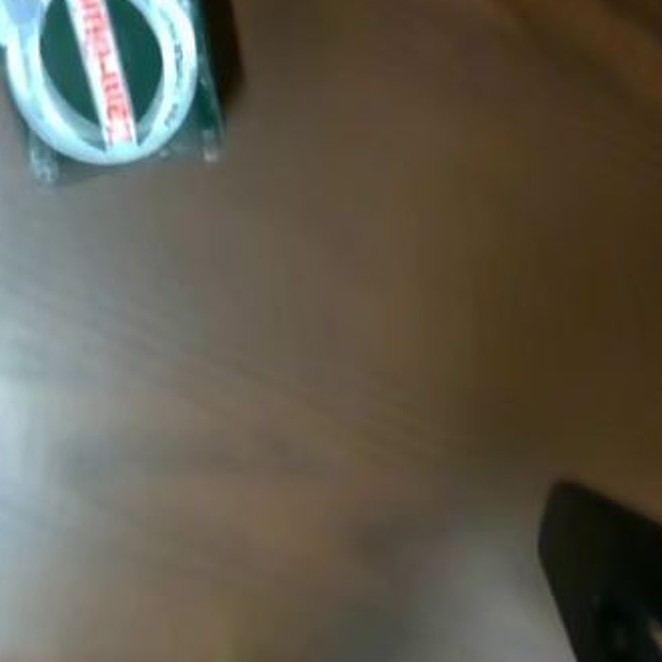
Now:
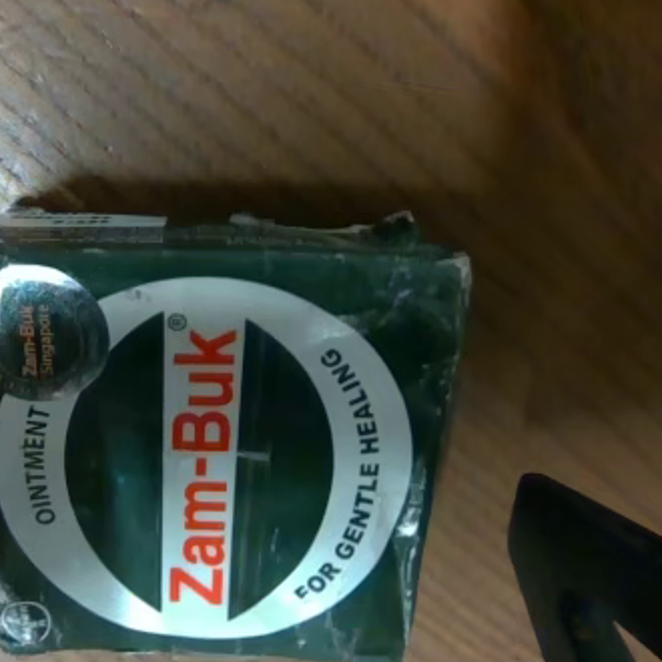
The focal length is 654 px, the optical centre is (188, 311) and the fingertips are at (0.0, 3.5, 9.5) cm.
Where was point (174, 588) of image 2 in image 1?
[109, 136]
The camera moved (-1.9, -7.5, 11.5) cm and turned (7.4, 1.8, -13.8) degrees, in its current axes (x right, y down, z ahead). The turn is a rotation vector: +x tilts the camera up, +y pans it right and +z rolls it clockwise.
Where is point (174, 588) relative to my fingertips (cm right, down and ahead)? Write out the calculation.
In image 1: (109, 136)
Lens distortion: small
With the camera's turn undone = (109, 136) rotated by (-7.4, -1.8, 13.8) degrees = (124, 207)
Disparity in y = 207 − 588 = -381 px
Pixels from centre = 207 − 311 = -104 px
Depth = (focal length × move down − pixels from centre × move ahead) ÷ disparity = (654 × (-7.5) − (-104) × 11.5) ÷ (-381) = (-4905 − (-1196)) ÷ (-381) = -3709 ÷ (-381) = 9.7 cm
Right of the camera = (x − centre x) × depth ÷ focal length = (174 − 188) × 9.7 ÷ 654 = -0.2 cm
Down from the camera = (y − centre y) × depth ÷ focal length = (588 − 311) × 9.7 ÷ 654 = 4.1 cm
From the fingertips = (right, down, depth) − fingertips = (-0.2, 4.1, 9.7) − (0.0, 3.5, 9.5) = (-0.2, 0.6, 0.2) cm
Between the fingers? yes
